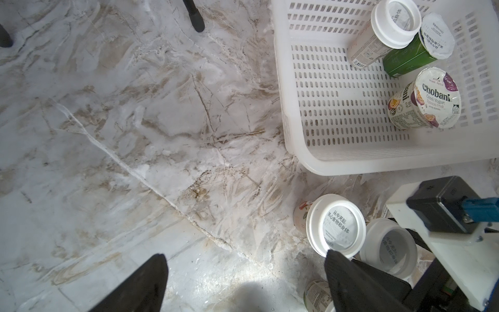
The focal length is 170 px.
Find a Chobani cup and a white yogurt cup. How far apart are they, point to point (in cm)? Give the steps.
Chobani cup: pixel (425, 105), depth ≈ 26.4 cm
White yogurt cup: pixel (330, 219), depth ≈ 20.5 cm
Offset in the image plane ≈ 22.3 cm
Depth offset = 26.4 − 20.5 = 5.9 cm
Distance = √(offset in the image plane² + depth offset²) = √(22.3² + 5.9²) = 23.1 cm
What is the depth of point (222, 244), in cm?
24.6
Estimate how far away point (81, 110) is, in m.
0.230
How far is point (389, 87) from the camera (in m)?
0.327
